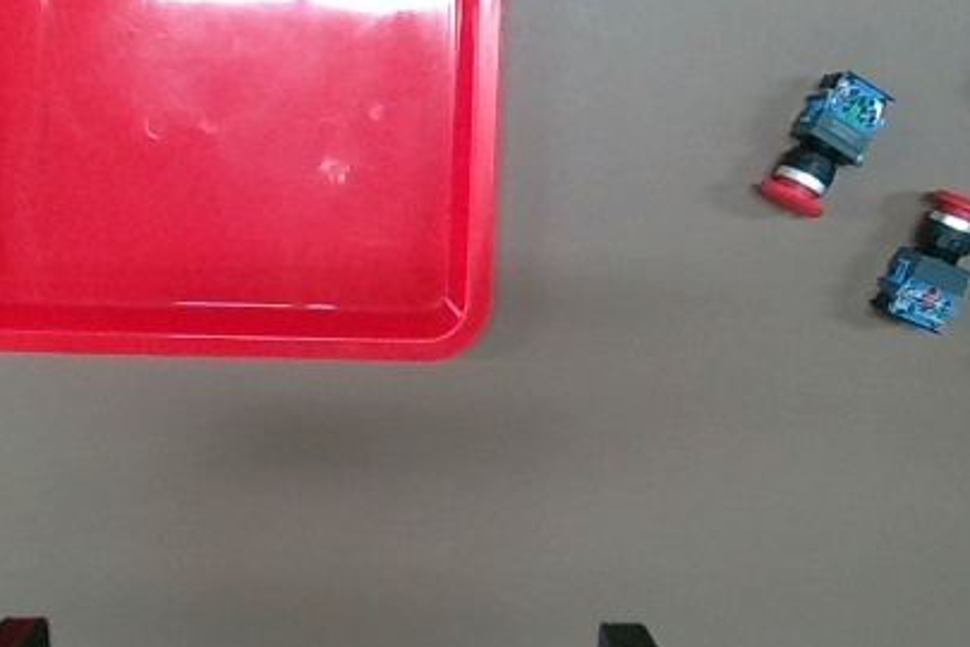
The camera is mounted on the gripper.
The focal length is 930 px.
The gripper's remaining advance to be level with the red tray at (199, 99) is 38.9 cm.
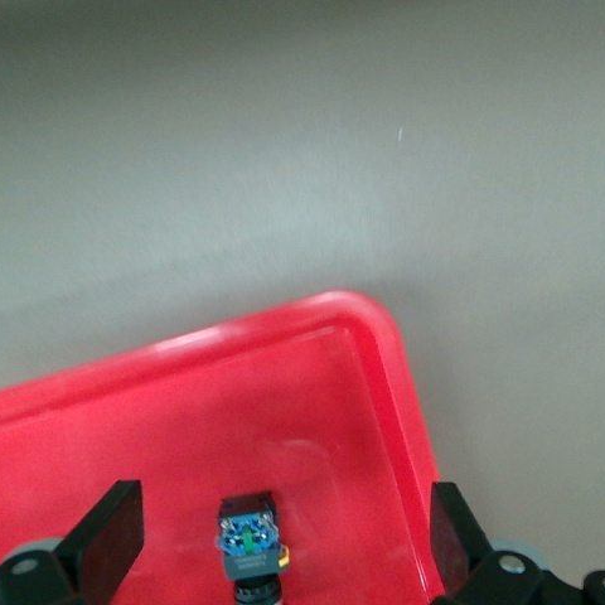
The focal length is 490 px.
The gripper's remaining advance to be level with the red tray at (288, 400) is 14.6 cm.
